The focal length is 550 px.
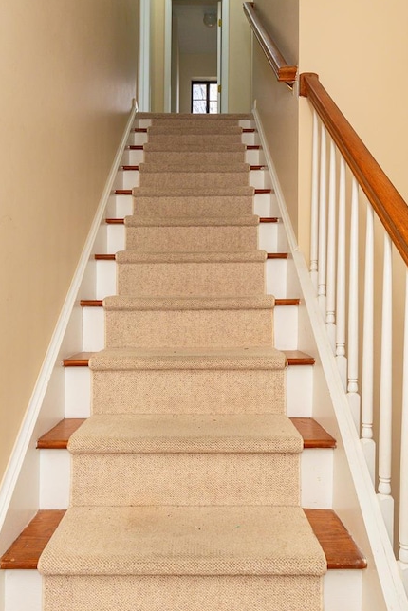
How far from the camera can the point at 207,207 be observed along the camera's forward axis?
9.05ft

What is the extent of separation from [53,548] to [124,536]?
0.17 m

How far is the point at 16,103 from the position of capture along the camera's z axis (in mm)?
1383

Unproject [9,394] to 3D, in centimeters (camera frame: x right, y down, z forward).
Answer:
(-49, 22, 135)

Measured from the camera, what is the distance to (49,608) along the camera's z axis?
1222 mm

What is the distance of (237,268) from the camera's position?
2303mm

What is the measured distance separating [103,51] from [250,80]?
3.67 meters

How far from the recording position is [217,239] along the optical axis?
2.52m

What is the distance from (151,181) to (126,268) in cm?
93

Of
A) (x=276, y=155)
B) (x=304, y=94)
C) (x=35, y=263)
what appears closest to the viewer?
(x=35, y=263)

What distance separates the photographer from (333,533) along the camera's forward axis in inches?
53.2

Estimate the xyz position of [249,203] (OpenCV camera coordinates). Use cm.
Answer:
(22, -51, 277)

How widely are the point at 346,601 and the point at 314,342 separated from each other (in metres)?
0.77

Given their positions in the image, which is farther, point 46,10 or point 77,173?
point 77,173

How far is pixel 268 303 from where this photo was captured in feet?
6.73

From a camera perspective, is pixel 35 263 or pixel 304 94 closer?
pixel 35 263

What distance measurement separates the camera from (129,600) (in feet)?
4.00

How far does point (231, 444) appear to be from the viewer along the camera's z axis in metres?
1.48

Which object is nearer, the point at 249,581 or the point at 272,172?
the point at 249,581

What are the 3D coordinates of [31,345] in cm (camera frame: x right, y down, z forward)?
(-48, 11, 152)

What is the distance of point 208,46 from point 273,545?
9105 millimetres

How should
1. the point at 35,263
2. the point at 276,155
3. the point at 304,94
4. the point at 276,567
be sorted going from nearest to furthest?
the point at 276,567
the point at 35,263
the point at 304,94
the point at 276,155

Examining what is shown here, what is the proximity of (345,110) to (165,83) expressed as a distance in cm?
473
